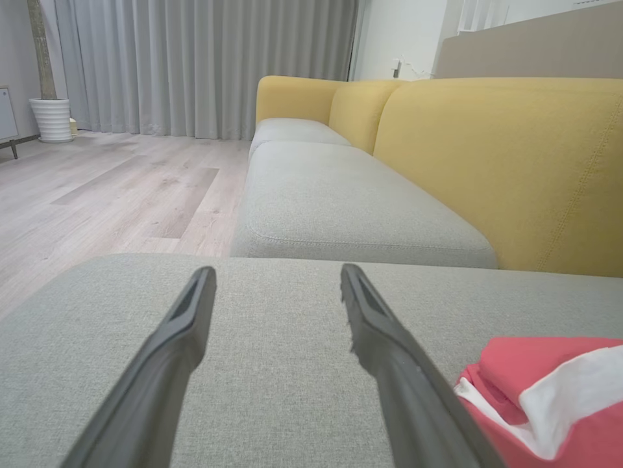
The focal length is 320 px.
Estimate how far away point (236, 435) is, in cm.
22.1
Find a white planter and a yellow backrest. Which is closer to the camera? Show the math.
White planter: pixel (52, 112), depth ≈ 278.1 cm
Yellow backrest: pixel (551, 156), depth ≈ 59.6 cm
Depths: 59.6 < 278.1
Closer: yellow backrest
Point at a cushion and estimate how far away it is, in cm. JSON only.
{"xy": [331, 208], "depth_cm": 70.8}
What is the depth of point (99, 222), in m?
1.407
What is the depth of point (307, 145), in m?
1.416
